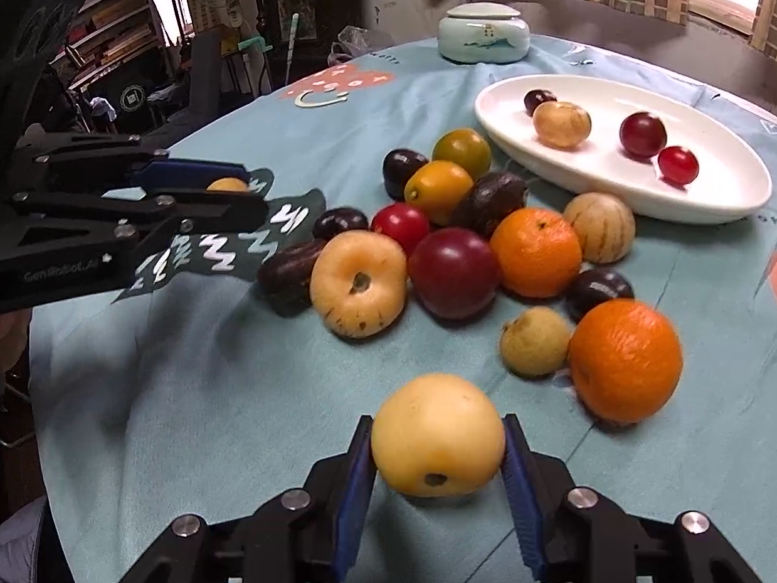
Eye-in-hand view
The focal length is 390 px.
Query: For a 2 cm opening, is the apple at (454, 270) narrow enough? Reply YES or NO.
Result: NO
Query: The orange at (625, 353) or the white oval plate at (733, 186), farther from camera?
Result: white oval plate
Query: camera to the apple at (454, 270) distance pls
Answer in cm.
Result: 15.9
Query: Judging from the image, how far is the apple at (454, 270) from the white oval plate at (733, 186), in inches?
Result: 10.4
